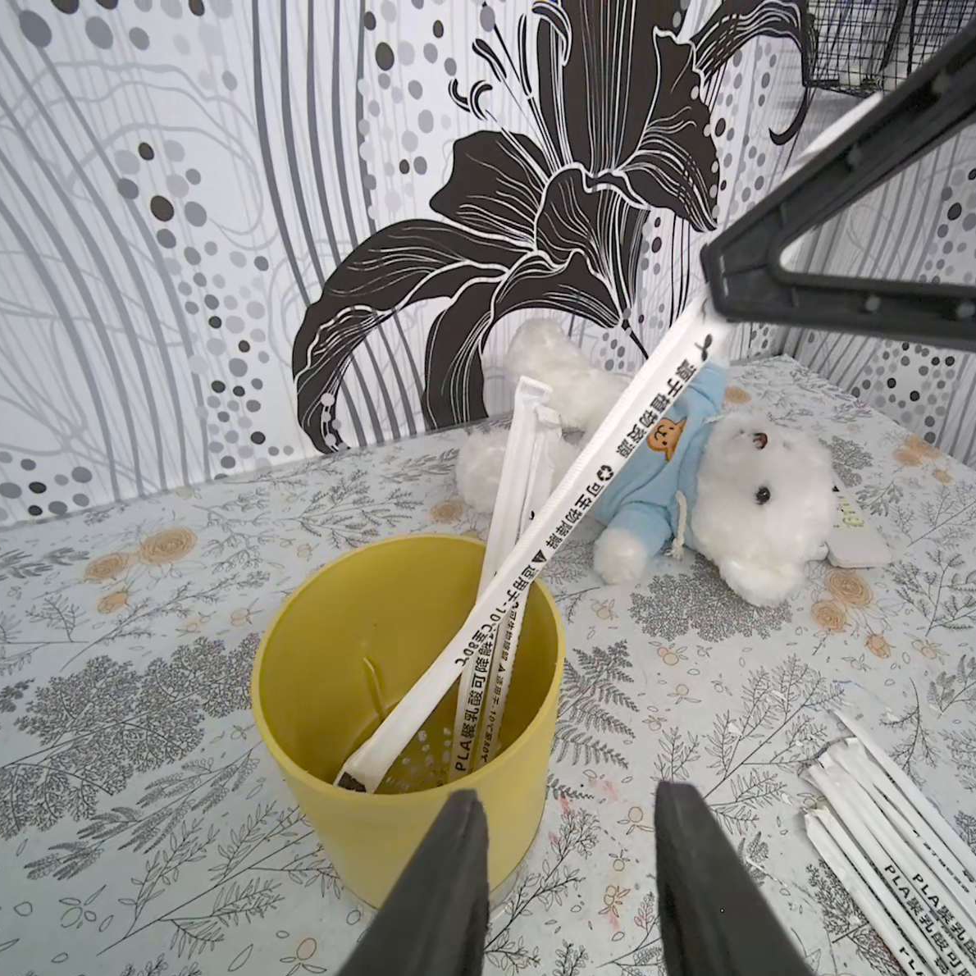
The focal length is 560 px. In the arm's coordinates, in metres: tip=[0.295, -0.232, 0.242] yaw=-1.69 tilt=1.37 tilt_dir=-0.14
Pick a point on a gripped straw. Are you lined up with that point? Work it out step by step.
Gripped straw: at (577, 485)
Going straight down, the gripper lands: below the image
Offset right in the image ≈ 0.003 m
Offset up in the image ≈ 0.071 m
Image right, in the arm's axes = (cos(yaw), sin(yaw)) = (cos(-1.69), sin(-1.69)) = (-0.119, -0.993)
Image up, in the arm's axes = (-sin(yaw), cos(yaw)) = (0.993, -0.119)
Move = offset right · image right + offset up · image up = 0.003 · (-0.119, -0.993) + 0.071 · (0.993, -0.119) = (0.070, -0.011) m
Target = tip + move = (0.295, -0.232) + (0.070, -0.011) = (0.365, -0.243) m
Distance to move = √(0.070² + (-0.011)²) = 0.071 m
Lined up (within 0.02 m)? 0.071 ≥ 0.02, so no
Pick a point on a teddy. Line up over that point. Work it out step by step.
Teddy: at (758, 502)
Going straight down, the gripper lands: below the image
Offset right in the image ≈ 0.159 m
Offset up in the image ≈ 0.280 m
Image right, in the arm's axes = (cos(yaw), sin(yaw)) = (cos(-1.69), sin(-1.69)) = (-0.119, -0.993)
Image up, in the arm's axes = (-sin(yaw), cos(yaw)) = (0.993, -0.119)
Move = offset right · image right + offset up · image up = 0.159 · (-0.119, -0.993) + 0.280 · (0.993, -0.119) = (0.259, -0.191) m
Target = tip + move = (0.295, -0.232) + (0.259, -0.191) = (0.554, -0.423) m
Distance to move = √(0.259² + (-0.191)²) = 0.322 m
Lined up before the move (within 0.02 m)? 0.322 ≥ 0.02, so no
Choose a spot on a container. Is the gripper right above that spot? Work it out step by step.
Container: at (348, 838)
Going straight down, the gripper lands: below the image
Offset right in the image ≈ -0.065 m
Offset up in the image ≈ 0.039 m
Image right, in the arm's axes = (cos(yaw), sin(yaw)) = (cos(-1.69), sin(-1.69)) = (-0.119, -0.993)
Image up, in the arm's axes = (-sin(yaw), cos(yaw)) = (0.993, -0.119)
Move = offset right · image right + offset up · image up = -0.065 · (-0.119, -0.993) + 0.039 · (0.993, -0.119) = (0.046, 0.060) m
Target = tip + move = (0.295, -0.232) + (0.046, 0.060) = (0.341, -0.172) m
Distance to move = √(0.046² + 0.060²) = 0.076 m
Lined up (within 0.02 m)? 0.076 ≥ 0.02, so no
